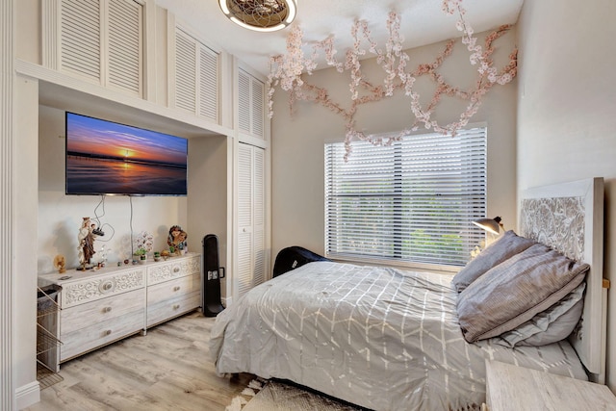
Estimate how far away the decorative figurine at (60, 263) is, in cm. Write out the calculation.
Edge pixels: (59, 254), (60, 273)
Physical size ≈ 15.9 cm
Size in the image = √((60 - 59)² + (273 - 254)²) = 19 px
Focal length ≈ 290 px
Distance = focal length · physical size / size in the image = 290 · 15.9 / 19 = 242.7 cm
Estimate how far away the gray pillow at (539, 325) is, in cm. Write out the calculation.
Edge pixels: (496, 342), (586, 284)
Physical size ≈ 47.3 cm
Size in the image = √((586 - 496)² + (342 - 284)²) = 107 px
Distance = focal length · physical size / size in the image = 290 · 47.3 / 107 = 128.2 cm
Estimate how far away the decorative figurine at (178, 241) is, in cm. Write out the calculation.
Edge pixels: (177, 225), (177, 254)
Physical size ≈ 33.9 cm
Size in the image = 254 - 225 = 29 px
Distance = focal length · physical size / size in the image = 290 · 33.9 / 29 = 339.0 cm
